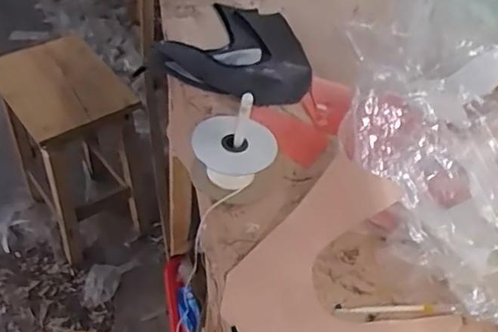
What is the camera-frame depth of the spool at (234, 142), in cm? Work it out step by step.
Edge pixels: (244, 94), (244, 203)
Physical size parallel to the image plane ~ 11.8 cm
Apparent size = 203 - 94 = 109 px
Focal length ~ 550 px
Distance = focal length * physical size / apparent size = 550 * 11.8 / 109 = 59.5 cm
